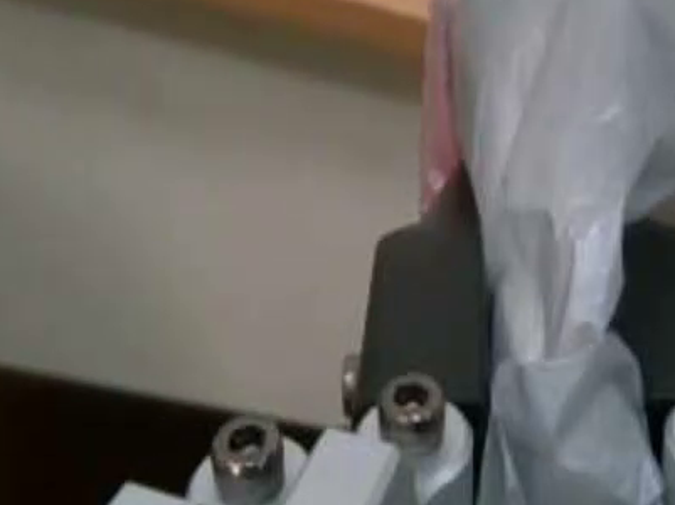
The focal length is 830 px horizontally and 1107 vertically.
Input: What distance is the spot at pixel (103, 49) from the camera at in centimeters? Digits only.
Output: 32.2
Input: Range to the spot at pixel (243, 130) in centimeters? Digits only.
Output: 33.3
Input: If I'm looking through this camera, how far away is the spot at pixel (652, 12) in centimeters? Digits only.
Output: 10.6
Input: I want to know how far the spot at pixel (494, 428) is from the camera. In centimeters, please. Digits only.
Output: 10.0
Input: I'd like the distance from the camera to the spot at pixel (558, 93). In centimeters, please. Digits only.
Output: 11.0
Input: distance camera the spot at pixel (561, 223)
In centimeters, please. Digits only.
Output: 10.4
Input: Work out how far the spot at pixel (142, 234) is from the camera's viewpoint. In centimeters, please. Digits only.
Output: 35.2
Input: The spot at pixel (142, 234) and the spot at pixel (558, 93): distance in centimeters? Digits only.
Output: 26.6
